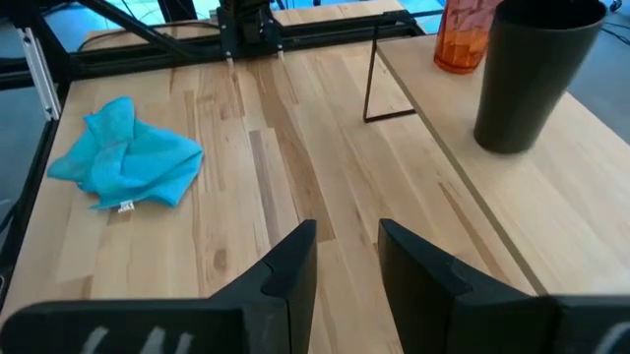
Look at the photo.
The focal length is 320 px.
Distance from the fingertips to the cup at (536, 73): 26.8 centimetres.
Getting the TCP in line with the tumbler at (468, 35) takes 16.7 centimetres to the right and 8.2 centimetres up.
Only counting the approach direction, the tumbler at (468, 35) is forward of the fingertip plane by 32.9 centimetres.
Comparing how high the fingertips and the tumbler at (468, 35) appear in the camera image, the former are lower.
